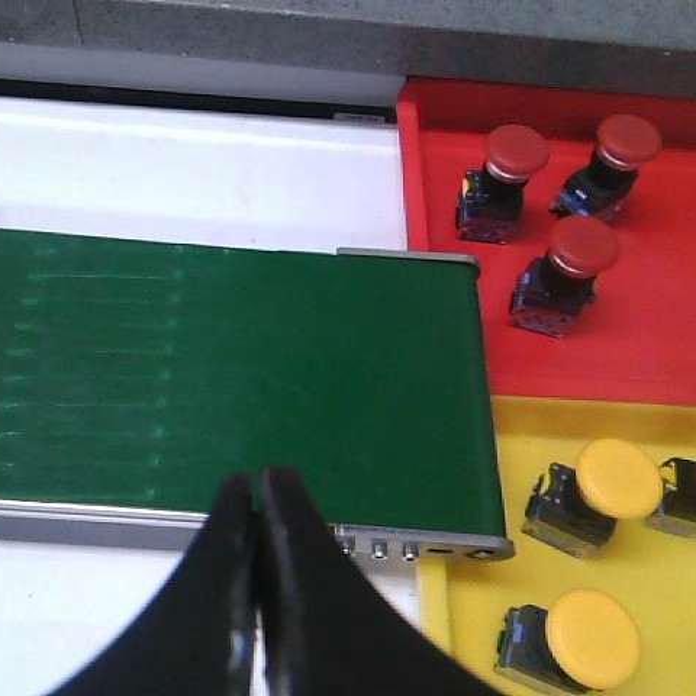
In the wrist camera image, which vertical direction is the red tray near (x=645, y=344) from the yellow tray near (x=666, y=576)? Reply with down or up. up
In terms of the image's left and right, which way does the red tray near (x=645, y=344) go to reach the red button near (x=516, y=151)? left
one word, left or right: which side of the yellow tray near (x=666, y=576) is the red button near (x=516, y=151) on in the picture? left
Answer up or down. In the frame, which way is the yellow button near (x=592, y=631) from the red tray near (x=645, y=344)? down
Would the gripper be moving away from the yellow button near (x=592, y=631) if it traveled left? yes
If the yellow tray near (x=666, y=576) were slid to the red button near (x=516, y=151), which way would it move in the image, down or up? up
